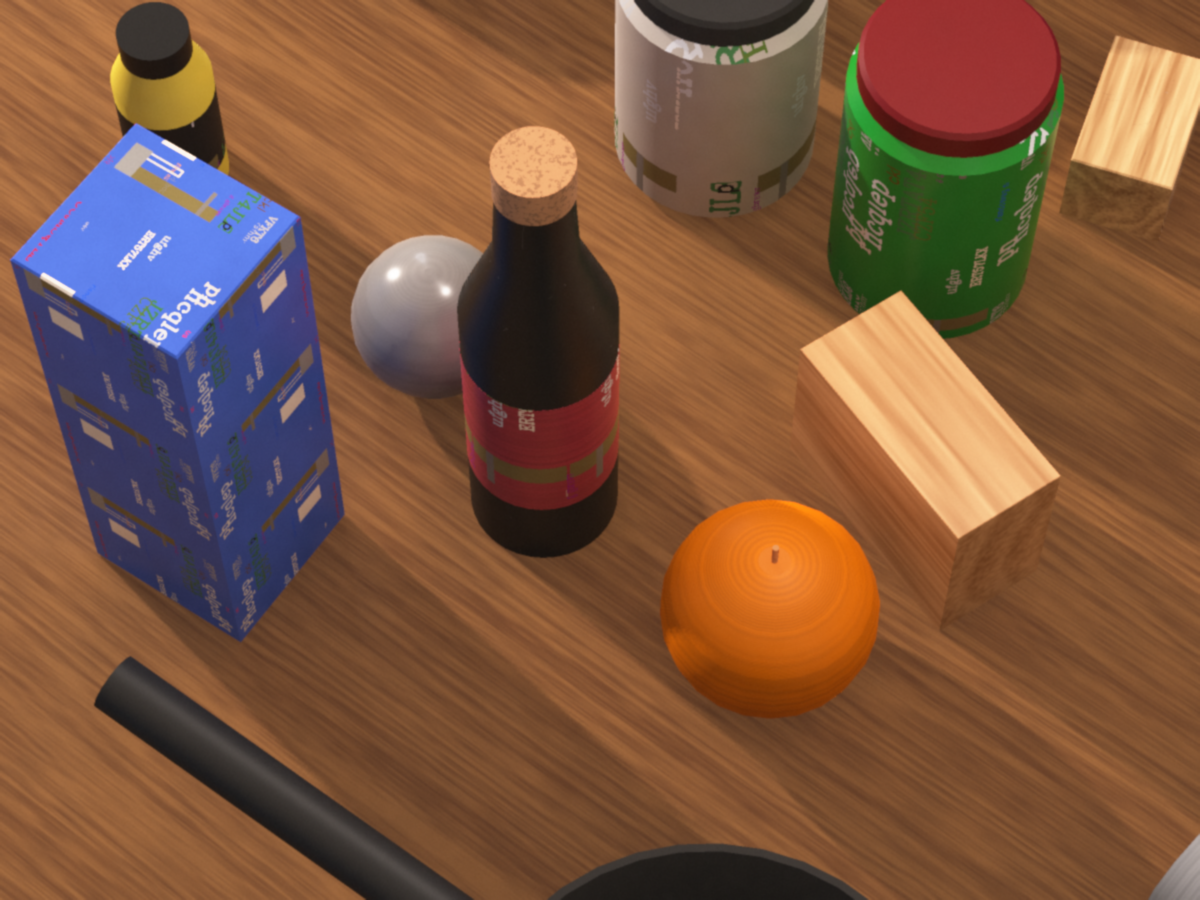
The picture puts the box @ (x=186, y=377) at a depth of 105cm.
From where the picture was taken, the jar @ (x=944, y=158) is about 118cm away.
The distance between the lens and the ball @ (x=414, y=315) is 123cm.
